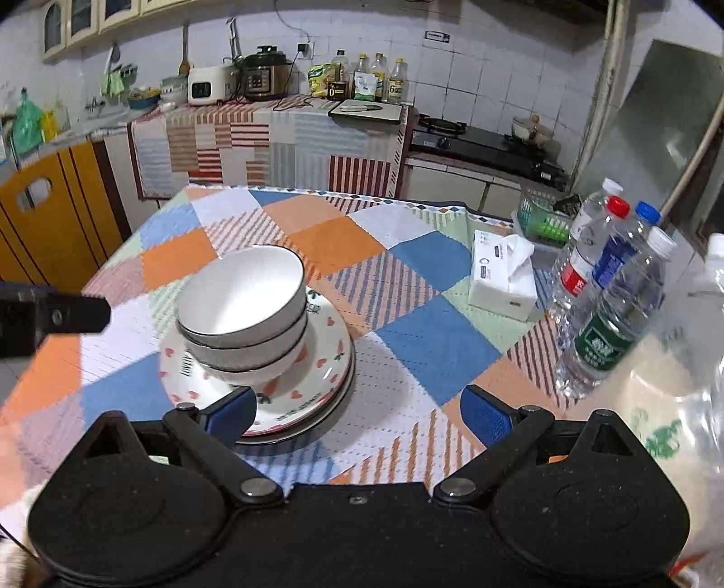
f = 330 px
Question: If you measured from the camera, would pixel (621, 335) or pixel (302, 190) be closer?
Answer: Pixel (621, 335)

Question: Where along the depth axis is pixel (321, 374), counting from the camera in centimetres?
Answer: 33.6 centimeters

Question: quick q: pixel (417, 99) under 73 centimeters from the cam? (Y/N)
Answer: N

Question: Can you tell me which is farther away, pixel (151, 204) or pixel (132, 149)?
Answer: Pixel (151, 204)

